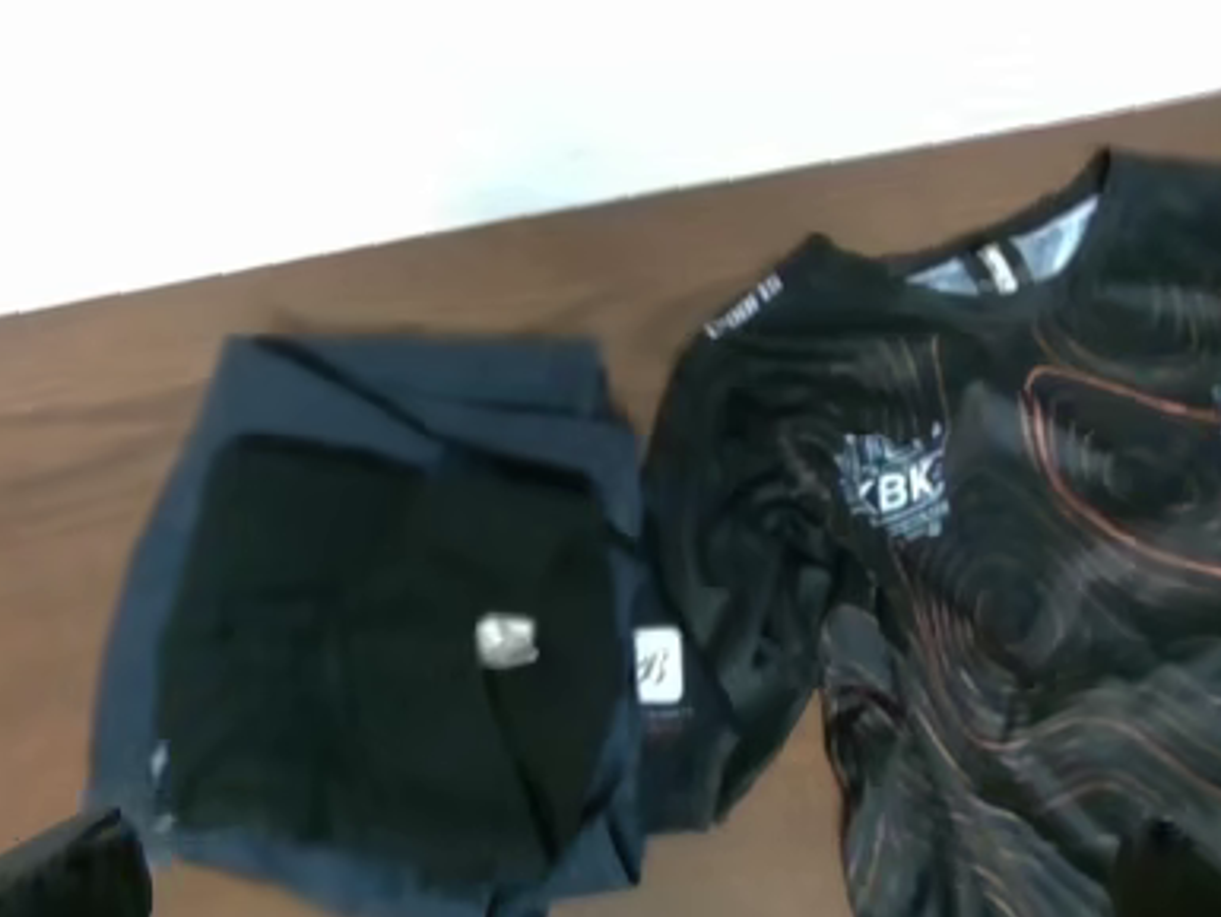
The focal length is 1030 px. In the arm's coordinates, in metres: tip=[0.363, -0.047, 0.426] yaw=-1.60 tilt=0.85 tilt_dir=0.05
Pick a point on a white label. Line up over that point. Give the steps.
White label: pixel (661, 642)
Going straight down, the gripper lands at: (706, 909)
Offset right in the picture ≈ -0.022 m
Offset up in the picture ≈ 0.129 m
Picture right, in the arm's axes = (cos(yaw), sin(yaw)) = (cos(-1.60), sin(-1.60)) = (-0.029, -1.000)
Picture up, in the arm's axes = (-sin(yaw), cos(yaw)) = (1.000, -0.029)
Move = offset right × picture right + offset up × picture up = -0.022 × (-0.029, -1.000) + 0.129 × (1.000, -0.029) = (0.130, 0.018) m
New position = tip + move = (0.363, -0.047) + (0.130, 0.018) = (0.493, -0.029) m
Distance to move = √(0.130² + 0.018²) = 0.131 m
Lined up to begin with (within 0.02 m)? 0.131 ≥ 0.02, so no
